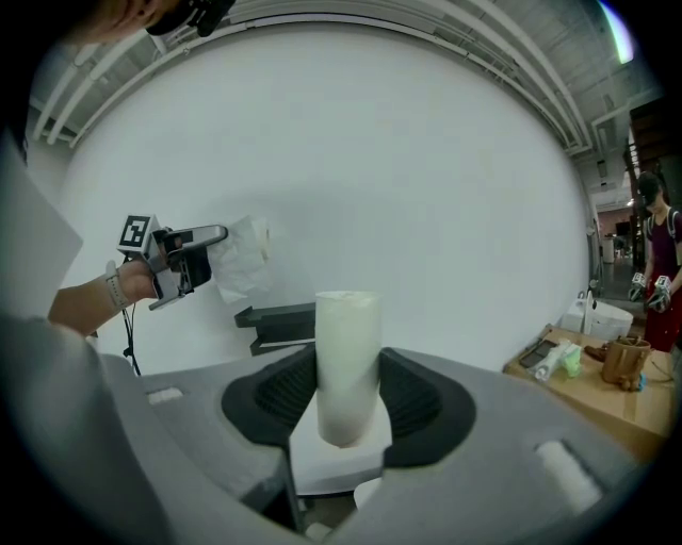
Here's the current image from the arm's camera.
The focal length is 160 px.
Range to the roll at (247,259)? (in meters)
0.262 m
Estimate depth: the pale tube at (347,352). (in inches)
3.5 in
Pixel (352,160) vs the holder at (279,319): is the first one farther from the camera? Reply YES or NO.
YES
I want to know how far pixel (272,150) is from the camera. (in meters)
0.362 m
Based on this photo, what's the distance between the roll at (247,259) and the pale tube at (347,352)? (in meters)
0.252 m
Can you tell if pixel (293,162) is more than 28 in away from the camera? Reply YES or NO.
NO
